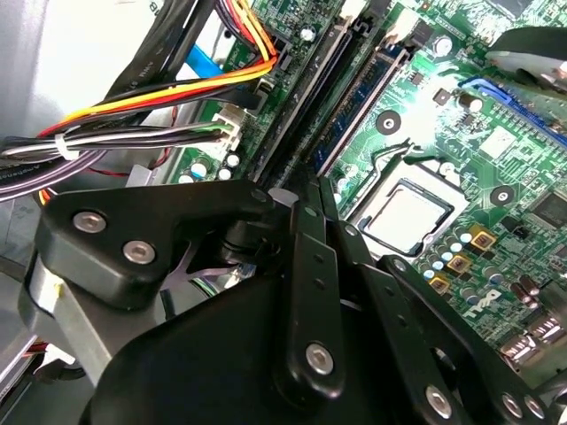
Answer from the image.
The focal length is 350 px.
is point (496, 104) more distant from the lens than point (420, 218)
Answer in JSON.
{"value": false}
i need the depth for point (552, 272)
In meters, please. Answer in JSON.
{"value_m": 0.206}
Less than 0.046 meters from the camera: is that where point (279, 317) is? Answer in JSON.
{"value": false}
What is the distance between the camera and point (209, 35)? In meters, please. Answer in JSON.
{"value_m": 0.159}
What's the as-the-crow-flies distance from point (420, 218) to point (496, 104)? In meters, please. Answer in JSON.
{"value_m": 0.064}
